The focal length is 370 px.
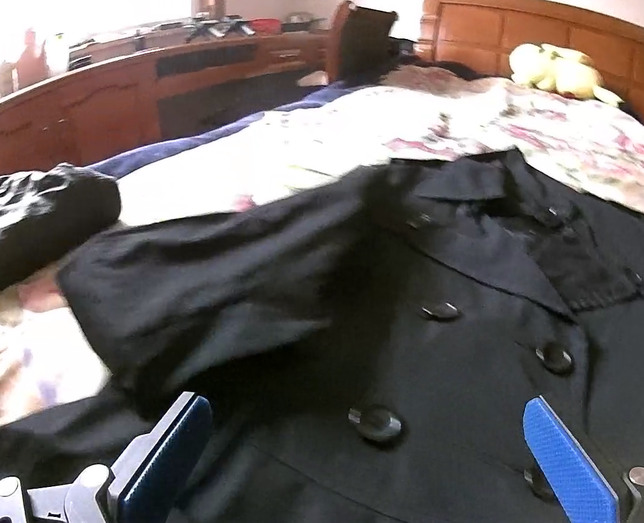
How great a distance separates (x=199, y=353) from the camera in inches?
7.35

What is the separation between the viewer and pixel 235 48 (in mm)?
1309

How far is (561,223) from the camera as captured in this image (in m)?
0.360

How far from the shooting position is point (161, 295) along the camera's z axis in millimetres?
205

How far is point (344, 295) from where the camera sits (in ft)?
0.868

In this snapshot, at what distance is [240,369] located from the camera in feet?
0.651

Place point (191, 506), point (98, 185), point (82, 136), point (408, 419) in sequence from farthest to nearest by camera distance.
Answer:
point (82, 136), point (98, 185), point (408, 419), point (191, 506)

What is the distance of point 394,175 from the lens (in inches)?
17.62

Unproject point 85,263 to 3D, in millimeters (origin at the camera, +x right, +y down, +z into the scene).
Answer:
(-158, -2, 215)

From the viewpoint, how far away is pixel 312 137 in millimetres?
684

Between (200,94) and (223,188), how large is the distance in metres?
1.010

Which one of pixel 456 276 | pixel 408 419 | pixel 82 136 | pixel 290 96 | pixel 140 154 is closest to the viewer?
pixel 408 419

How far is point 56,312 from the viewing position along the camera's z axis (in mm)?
275

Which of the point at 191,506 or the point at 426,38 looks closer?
the point at 191,506

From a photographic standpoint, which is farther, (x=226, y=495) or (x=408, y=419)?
(x=408, y=419)

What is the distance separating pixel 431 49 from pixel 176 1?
4.119ft

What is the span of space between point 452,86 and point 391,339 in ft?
4.310

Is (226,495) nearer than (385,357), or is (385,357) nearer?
(226,495)

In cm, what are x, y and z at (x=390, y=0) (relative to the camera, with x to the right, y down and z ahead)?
(30.6, -138.6, 162.2)

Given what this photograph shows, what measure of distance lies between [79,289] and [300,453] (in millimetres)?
164

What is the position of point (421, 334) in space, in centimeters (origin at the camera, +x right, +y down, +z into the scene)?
(6.3, 4.6, 23.4)

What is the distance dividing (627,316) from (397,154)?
43.3cm

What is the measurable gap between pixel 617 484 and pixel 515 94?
4.637 ft
